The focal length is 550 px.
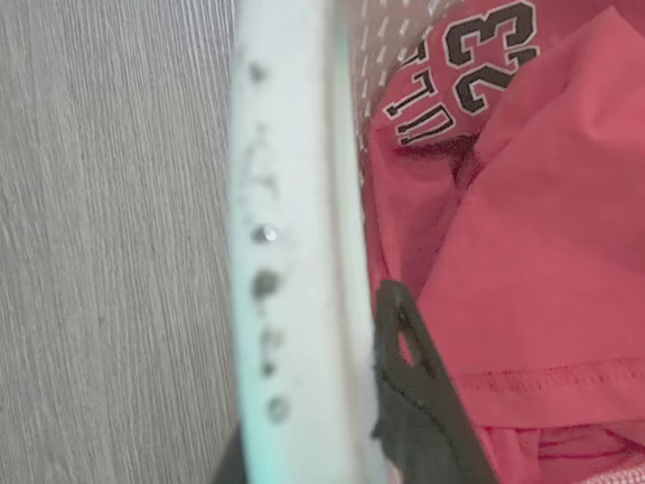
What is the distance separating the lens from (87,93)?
373mm

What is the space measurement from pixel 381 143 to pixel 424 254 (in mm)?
38

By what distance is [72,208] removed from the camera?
37.4 cm

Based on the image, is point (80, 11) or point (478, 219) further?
point (80, 11)

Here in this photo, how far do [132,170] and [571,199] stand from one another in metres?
0.310

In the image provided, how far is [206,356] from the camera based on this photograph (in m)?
0.375

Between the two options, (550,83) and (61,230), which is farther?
(61,230)

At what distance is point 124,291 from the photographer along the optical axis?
14.75 inches

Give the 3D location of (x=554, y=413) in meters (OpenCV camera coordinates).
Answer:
(0.060, 0.045, 0.138)

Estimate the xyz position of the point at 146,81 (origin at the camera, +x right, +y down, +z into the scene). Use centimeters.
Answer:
(-11.7, -10.8, 37.1)

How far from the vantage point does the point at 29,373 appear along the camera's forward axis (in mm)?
380

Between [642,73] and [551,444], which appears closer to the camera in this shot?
[642,73]

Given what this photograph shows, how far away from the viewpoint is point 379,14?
136 mm

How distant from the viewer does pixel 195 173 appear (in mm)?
371

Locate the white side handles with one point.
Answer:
[290,121]

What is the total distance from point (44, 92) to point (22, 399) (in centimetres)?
20.5

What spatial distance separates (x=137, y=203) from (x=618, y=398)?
317 millimetres

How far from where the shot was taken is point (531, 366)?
13.7 cm
